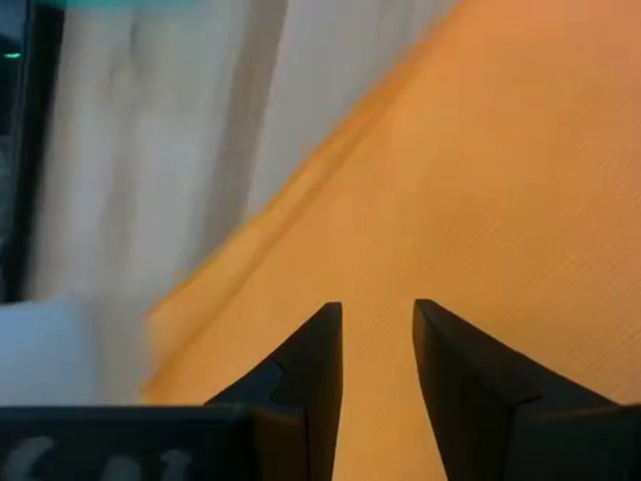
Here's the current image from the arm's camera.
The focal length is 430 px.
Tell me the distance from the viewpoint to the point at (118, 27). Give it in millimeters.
Somewhere near 271 mm.
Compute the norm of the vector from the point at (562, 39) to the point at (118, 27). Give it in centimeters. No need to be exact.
About 26 cm.
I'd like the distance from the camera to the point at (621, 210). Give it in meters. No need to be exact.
Roughly 0.11 m from the viewpoint.
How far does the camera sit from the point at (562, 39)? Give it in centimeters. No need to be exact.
12 cm or so.
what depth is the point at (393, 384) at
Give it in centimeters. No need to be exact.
16 cm, roughly.
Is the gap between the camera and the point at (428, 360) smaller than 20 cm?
Yes
